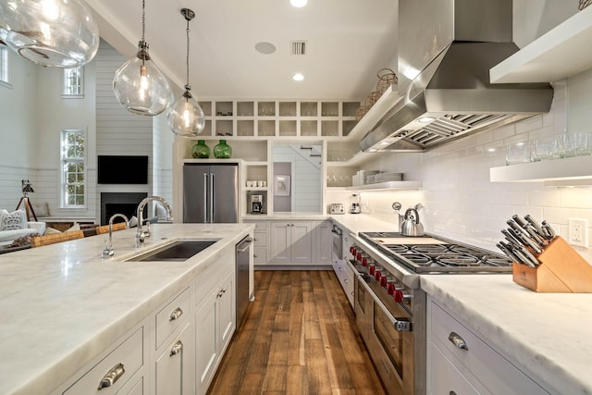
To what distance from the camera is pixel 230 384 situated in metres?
1.89

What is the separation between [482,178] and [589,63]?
84cm

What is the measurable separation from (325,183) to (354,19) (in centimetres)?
267

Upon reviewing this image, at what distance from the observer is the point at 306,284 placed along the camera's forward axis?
400 centimetres

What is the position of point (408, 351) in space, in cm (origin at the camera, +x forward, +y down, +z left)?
(136, 72, -53)

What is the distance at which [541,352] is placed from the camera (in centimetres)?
63

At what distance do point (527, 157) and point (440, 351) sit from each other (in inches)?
34.3

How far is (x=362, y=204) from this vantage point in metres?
5.07

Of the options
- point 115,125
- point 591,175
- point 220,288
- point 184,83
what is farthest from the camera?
point 115,125

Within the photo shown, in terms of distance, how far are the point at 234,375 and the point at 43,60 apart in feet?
6.92

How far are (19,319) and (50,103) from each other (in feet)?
32.1

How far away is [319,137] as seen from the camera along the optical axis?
4.88 m

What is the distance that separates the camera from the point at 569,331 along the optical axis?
715 mm

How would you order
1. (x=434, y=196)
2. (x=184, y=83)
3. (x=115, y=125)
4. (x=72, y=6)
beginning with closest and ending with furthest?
(x=72, y=6) < (x=434, y=196) < (x=184, y=83) < (x=115, y=125)

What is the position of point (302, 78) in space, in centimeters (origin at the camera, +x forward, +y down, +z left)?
(403, -166, -10)

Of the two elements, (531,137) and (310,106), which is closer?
(531,137)

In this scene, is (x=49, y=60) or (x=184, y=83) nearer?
(x=49, y=60)

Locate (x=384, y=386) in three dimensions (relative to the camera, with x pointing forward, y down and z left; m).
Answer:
(1.83, 1.19, -0.56)

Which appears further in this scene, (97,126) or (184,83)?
(97,126)

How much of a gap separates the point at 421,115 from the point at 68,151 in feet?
31.1

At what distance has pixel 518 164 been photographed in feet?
3.80

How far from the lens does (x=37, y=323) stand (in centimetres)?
72

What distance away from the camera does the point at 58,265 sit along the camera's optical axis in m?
1.29
